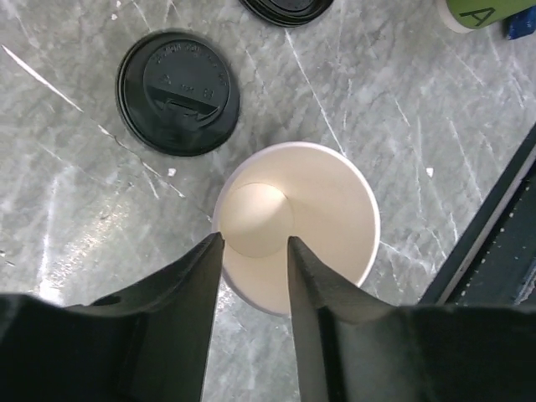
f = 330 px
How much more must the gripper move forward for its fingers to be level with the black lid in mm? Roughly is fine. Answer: Around 130mm forward.
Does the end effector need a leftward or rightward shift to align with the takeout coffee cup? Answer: Easy: right.
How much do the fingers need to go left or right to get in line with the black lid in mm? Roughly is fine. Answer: It comes to 60mm left.
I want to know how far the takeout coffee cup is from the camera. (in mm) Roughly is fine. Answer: Roughly 222mm from the viewpoint.
